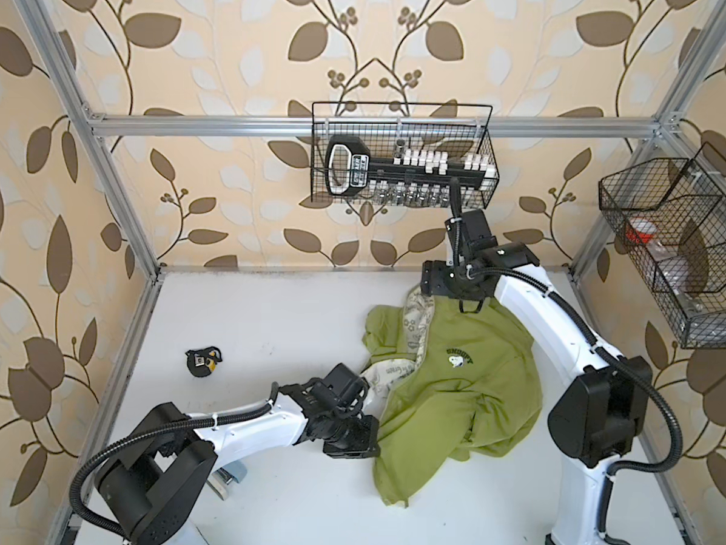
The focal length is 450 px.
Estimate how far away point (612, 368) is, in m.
0.537
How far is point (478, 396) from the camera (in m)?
0.911
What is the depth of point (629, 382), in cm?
54.2
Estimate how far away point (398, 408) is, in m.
0.922
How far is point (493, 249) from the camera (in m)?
0.663
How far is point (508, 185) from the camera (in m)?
1.065
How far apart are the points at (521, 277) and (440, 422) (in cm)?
39.2
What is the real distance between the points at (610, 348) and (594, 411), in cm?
8.2
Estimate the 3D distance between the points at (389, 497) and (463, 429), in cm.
21.1
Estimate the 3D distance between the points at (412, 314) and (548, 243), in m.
0.439
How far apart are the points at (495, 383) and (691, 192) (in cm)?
50.4
